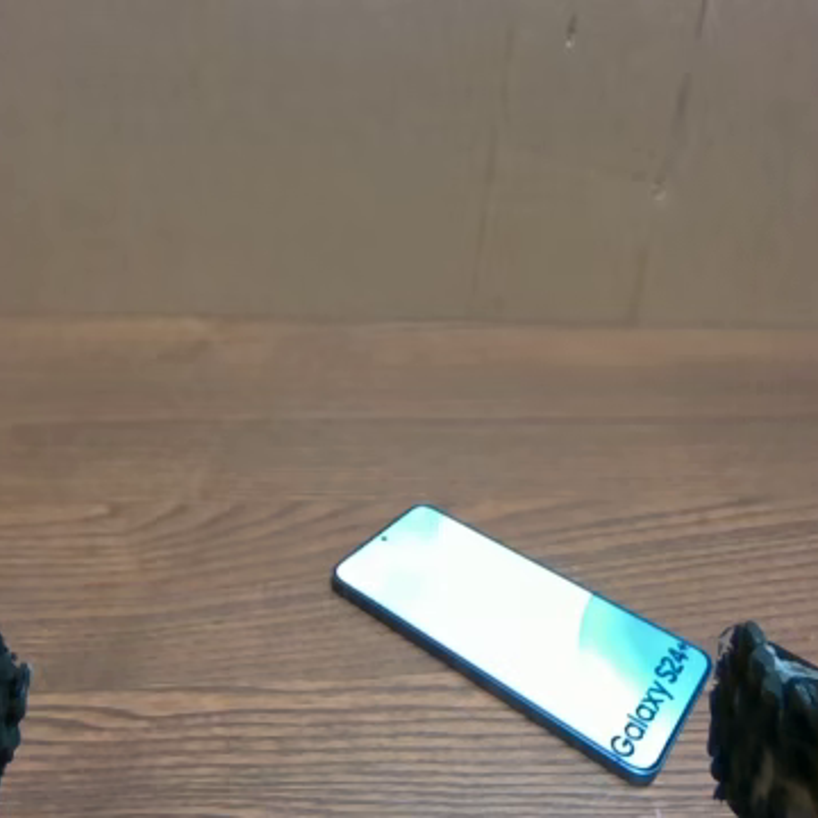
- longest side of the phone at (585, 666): 15.8 centimeters
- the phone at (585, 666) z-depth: 30.6 centimeters
